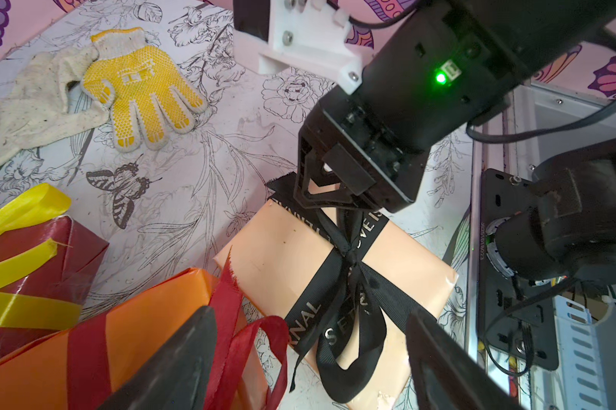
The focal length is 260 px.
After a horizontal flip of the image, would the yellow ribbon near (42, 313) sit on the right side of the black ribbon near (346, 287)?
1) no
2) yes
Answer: 2
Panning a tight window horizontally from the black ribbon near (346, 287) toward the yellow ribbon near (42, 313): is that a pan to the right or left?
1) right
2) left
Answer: 2
